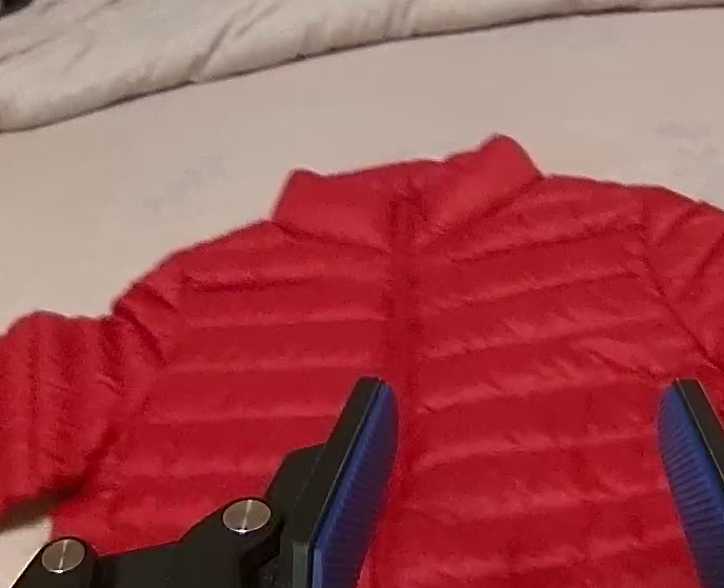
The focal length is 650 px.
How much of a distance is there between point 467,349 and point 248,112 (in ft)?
1.388

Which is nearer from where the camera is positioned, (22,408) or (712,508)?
(712,508)

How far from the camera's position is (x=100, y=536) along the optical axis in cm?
33.1

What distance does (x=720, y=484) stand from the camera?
0.078 m

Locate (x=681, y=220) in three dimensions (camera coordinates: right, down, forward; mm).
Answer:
(189, -43, 352)

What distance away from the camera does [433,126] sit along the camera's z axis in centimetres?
55.2

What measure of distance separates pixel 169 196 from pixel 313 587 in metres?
0.561

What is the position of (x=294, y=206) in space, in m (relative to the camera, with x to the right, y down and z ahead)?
(-0.050, -0.061, 0.464)

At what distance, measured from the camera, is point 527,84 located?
565 millimetres

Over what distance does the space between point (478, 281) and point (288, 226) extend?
14.6 cm

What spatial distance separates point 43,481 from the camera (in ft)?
1.137

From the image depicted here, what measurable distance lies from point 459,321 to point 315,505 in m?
0.289

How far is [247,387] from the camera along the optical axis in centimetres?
37.3

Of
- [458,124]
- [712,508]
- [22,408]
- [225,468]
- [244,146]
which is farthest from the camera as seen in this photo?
[244,146]

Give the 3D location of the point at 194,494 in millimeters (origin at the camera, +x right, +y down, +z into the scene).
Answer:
(-93, 105, 327)

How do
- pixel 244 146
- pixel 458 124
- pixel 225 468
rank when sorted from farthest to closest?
pixel 244 146 → pixel 458 124 → pixel 225 468

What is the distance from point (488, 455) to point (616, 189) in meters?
0.196

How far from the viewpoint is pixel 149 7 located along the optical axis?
85.0 cm

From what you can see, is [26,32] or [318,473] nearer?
[318,473]

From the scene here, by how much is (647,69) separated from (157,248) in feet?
1.539

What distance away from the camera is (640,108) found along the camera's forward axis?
49.4cm

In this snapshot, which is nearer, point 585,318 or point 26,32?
point 585,318

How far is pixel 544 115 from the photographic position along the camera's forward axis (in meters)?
0.521
